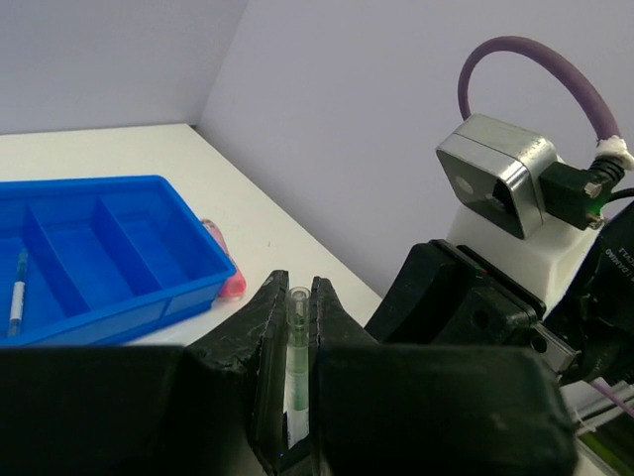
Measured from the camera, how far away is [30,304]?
41.4cm

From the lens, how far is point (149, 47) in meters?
0.675

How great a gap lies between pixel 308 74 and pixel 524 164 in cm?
70.0

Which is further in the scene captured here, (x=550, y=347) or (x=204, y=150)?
(x=204, y=150)

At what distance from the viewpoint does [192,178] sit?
0.748 metres

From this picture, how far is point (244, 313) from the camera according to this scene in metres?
0.102

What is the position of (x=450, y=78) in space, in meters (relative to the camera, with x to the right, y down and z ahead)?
(0.224, -0.274, 0.651)

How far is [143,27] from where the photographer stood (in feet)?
2.097

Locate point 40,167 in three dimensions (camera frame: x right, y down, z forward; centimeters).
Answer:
(-40.8, -11.0, 56.7)

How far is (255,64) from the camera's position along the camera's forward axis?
807 mm

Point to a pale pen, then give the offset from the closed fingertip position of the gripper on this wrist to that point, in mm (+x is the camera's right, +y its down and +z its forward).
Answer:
(18, 295), offset (-309, 40, 256)

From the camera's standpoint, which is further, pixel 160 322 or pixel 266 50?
pixel 266 50

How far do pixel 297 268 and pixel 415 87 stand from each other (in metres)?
0.383

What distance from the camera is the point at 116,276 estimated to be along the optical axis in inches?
19.57

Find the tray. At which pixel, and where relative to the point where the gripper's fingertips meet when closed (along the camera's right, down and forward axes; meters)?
(119, 288), offset (-0.243, 0.042, 0.337)

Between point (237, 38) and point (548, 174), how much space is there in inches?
32.32

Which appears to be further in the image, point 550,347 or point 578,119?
point 578,119

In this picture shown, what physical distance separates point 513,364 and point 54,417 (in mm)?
38

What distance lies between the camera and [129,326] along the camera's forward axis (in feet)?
1.388
